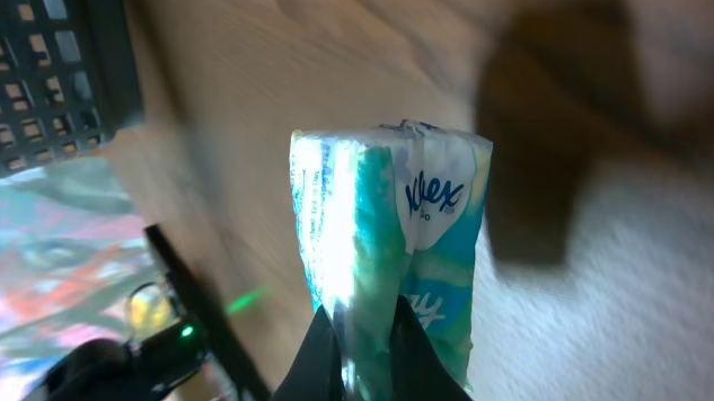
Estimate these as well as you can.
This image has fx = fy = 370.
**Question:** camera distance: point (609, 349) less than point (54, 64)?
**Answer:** yes

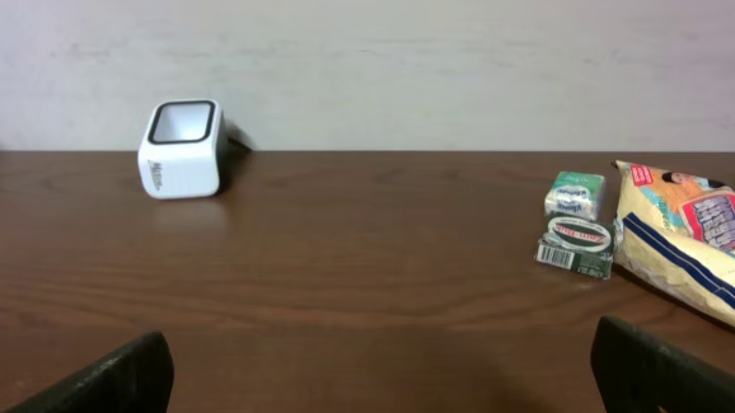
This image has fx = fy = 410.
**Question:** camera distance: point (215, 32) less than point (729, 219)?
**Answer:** no

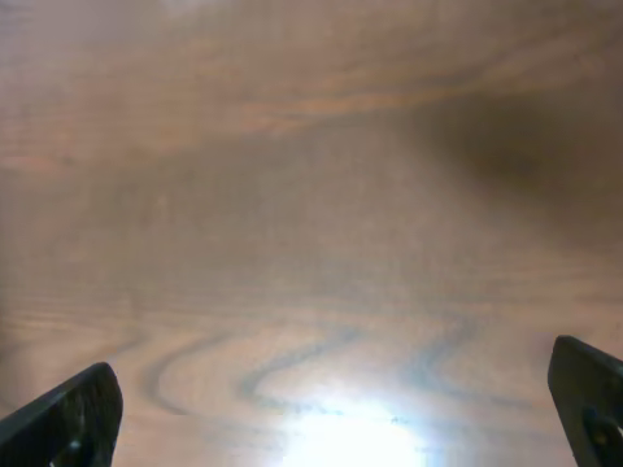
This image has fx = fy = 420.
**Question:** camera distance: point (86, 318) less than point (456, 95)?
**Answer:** no

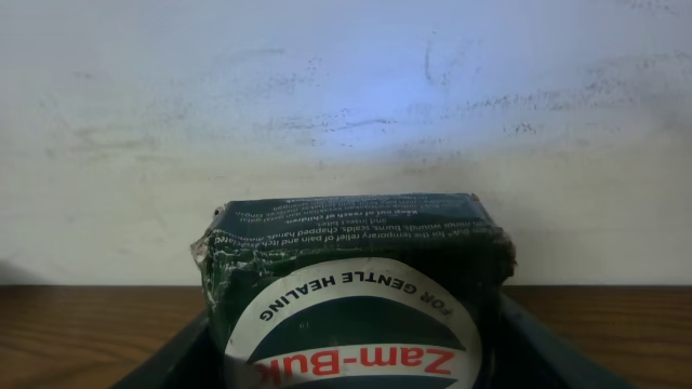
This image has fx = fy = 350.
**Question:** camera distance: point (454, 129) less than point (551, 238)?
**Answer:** yes

